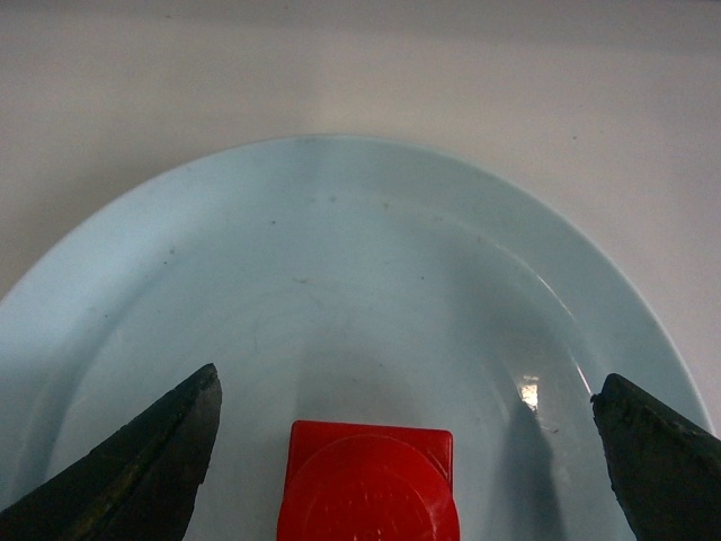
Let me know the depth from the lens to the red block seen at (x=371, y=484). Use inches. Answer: 2.9 inches
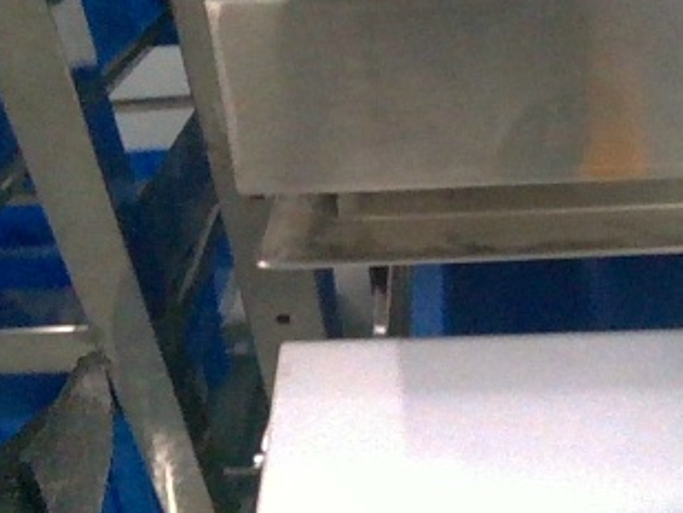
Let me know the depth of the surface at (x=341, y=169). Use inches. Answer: 11.7 inches
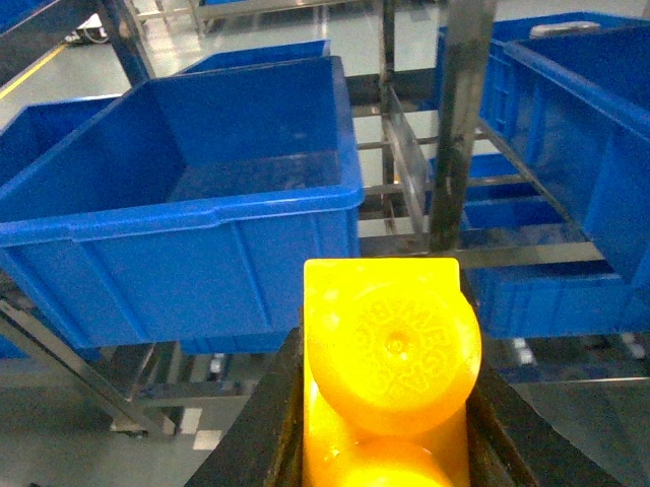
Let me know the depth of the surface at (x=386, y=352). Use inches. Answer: 2.6 inches
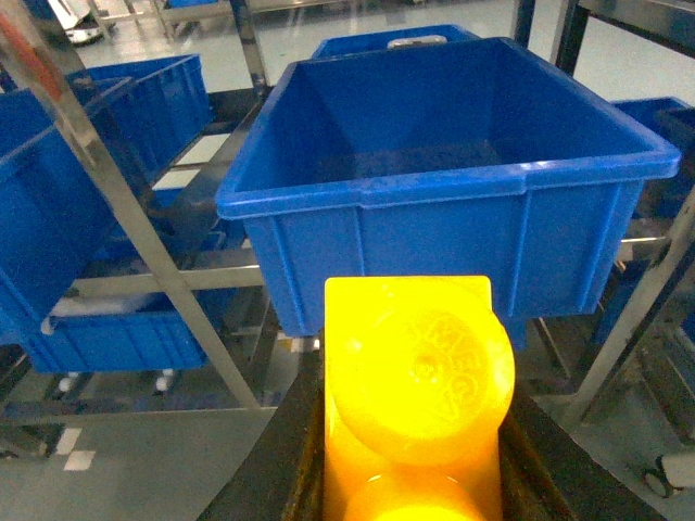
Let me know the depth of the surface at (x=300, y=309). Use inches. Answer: 16.2 inches
